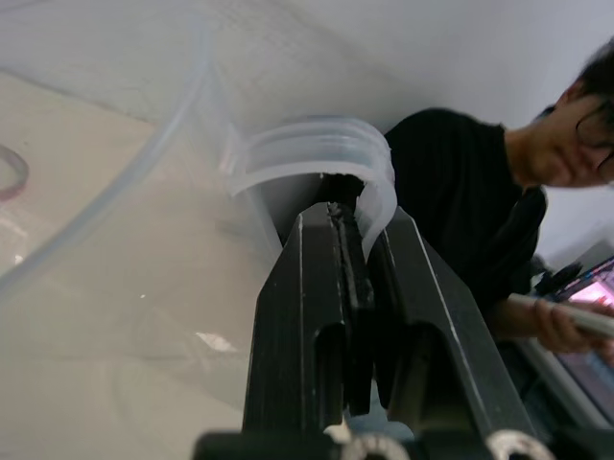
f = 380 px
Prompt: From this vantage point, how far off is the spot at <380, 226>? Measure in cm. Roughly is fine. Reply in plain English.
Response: The spot at <380, 226> has a depth from the camera of 7 centimeters.

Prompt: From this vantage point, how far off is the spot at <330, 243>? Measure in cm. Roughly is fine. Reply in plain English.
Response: The spot at <330, 243> has a depth from the camera of 7 centimeters.

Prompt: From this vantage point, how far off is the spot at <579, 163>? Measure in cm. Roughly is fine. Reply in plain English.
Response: The spot at <579, 163> has a depth from the camera of 64 centimeters.

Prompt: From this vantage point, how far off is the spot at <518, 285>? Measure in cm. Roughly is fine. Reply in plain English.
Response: The spot at <518, 285> has a depth from the camera of 87 centimeters.

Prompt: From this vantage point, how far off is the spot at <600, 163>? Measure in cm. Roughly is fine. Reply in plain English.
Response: The spot at <600, 163> has a depth from the camera of 61 centimeters.

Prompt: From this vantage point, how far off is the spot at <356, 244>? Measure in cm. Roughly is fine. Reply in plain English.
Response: The spot at <356, 244> has a depth from the camera of 7 centimeters.

